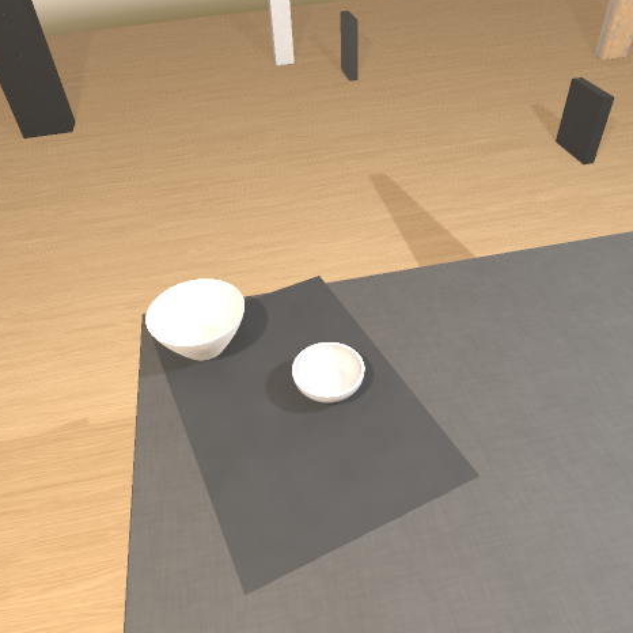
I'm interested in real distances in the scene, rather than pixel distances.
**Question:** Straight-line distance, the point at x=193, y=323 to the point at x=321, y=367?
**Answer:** Roughly 19.7 cm.

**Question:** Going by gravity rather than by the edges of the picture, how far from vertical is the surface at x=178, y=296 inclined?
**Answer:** Roughly 23°.

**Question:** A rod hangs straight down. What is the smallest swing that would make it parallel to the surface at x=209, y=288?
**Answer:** Roughly 22°.

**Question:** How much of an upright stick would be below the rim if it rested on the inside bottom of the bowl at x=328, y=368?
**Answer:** Roughly 2.6 cm.

